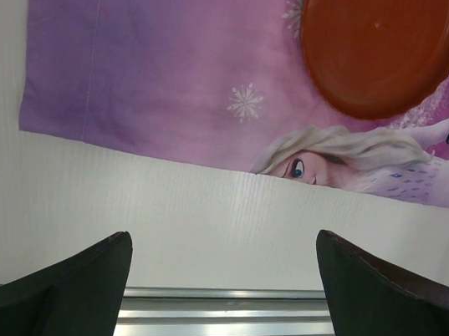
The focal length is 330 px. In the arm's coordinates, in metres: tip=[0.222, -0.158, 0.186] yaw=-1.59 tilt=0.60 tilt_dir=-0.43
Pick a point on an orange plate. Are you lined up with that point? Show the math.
Orange plate: pixel (379, 53)
Spot straight below the gripper: (176, 161)
Offset right in the image: about 0.196 m
Offset up in the image: about 0.096 m
Image right, in the arm's axes = (cos(yaw), sin(yaw)) = (cos(-1.59), sin(-1.59)) = (-0.019, -1.000)
Image up, in the arm's axes = (-sin(yaw), cos(yaw)) = (1.000, -0.019)
Move = offset right * image right + offset up * image up = 0.196 * (-0.019, -1.000) + 0.096 * (1.000, -0.019) = (0.092, -0.198) m
New position = tip + move = (0.222, -0.158) + (0.092, -0.198) = (0.314, -0.356) m
Distance to move = sqrt(0.092^2 + (-0.198)^2) = 0.218 m
Lined up (within 0.02 m)? 0.218 >= 0.02, so no
